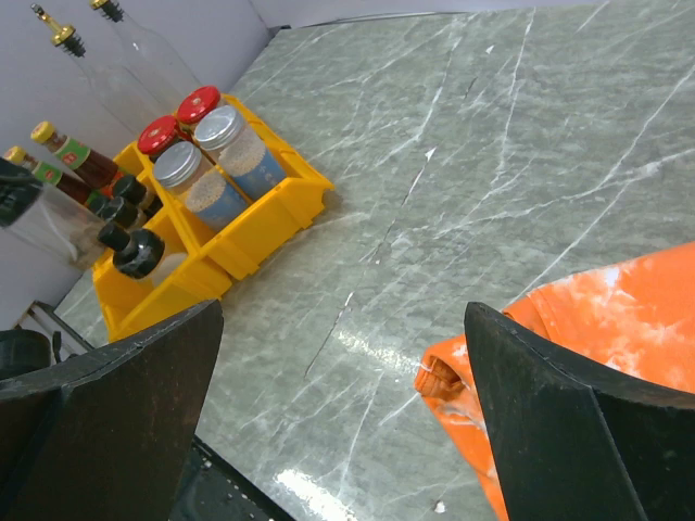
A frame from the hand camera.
(1) Is the surface at (478, 207) or is the surface at (535, 401) the farther one from the camera?
Solution: The surface at (478, 207).
(2) Is the surface at (451, 197) or is the surface at (512, 504) the farther one from the camera?
Solution: The surface at (451, 197).
(3) what depth is the surface at (476, 243) at
Solution: Approx. 44.1 cm.
(4) Now find how far the surface at (478, 207) is from the surface at (512, 504).
Solution: Approx. 39.0 cm.
